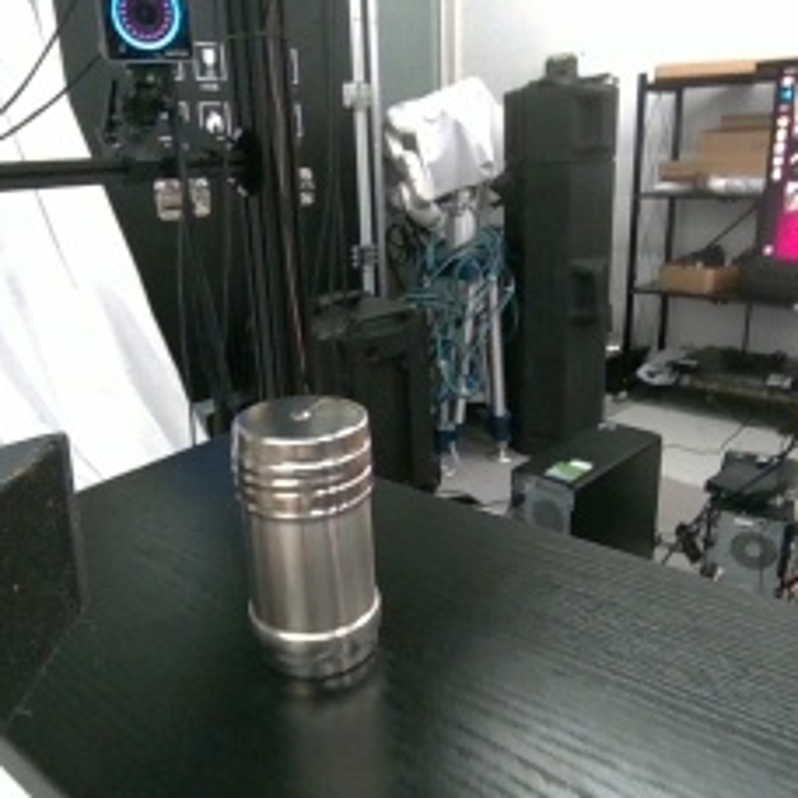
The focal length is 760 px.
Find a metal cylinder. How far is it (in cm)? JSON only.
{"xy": [302, 453], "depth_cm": 21.0}
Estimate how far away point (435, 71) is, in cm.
323.0
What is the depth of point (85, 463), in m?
1.900
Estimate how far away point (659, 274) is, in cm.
296.1
